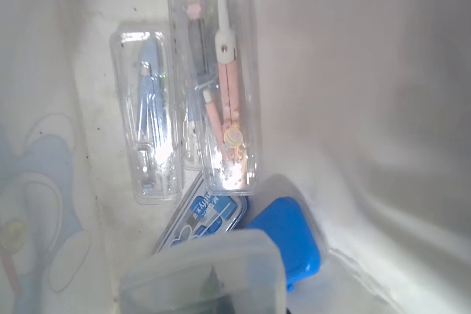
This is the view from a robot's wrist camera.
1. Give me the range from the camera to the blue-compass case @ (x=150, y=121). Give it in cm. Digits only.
20.7
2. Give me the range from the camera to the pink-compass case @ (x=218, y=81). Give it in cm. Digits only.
18.0
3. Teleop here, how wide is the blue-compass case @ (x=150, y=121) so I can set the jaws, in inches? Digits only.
1.5
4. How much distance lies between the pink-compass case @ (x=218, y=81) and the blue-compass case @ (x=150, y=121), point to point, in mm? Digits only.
63
